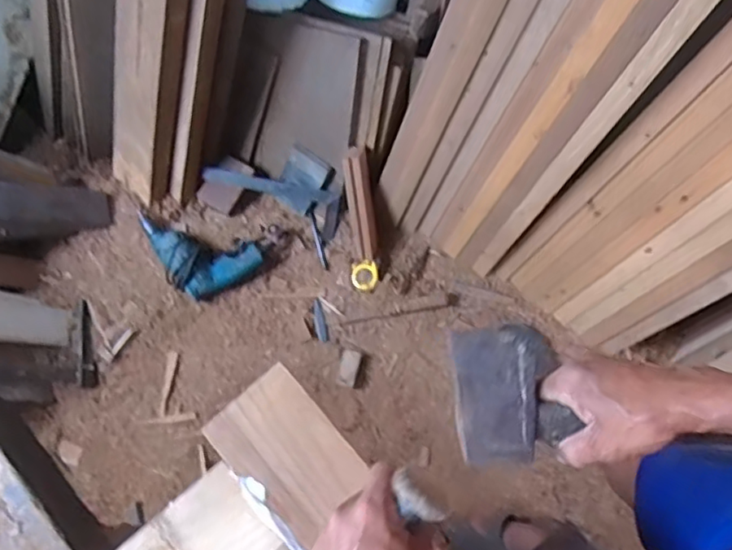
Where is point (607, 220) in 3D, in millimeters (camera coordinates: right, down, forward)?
(406, -92, 1028)

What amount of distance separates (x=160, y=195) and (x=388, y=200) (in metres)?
0.473

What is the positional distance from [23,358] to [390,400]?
2.316 feet

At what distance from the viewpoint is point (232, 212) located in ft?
4.259

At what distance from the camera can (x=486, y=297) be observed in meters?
1.291

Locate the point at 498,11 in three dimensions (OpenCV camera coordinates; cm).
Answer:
(17.8, -35.2, 82.0)

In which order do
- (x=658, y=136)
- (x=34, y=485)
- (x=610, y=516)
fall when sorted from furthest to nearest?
(x=610, y=516)
(x=658, y=136)
(x=34, y=485)

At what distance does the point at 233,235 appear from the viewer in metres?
1.281

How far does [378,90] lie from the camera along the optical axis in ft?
3.782

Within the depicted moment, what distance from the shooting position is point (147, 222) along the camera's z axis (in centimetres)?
125.2

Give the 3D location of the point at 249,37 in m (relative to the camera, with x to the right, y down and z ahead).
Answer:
(-0.215, -0.436, 1.126)

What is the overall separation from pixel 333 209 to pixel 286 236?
0.376 ft

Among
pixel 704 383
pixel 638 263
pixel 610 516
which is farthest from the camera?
pixel 610 516

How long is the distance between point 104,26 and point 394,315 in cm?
75.7

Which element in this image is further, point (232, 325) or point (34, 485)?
point (232, 325)

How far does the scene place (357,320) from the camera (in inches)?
50.21

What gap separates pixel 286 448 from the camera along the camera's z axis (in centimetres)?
60.3

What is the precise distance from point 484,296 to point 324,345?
352mm

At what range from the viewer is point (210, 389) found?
1.240m

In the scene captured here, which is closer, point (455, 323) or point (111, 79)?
point (111, 79)

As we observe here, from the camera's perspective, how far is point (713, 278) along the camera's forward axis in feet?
3.193

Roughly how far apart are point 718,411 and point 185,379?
102.2 centimetres
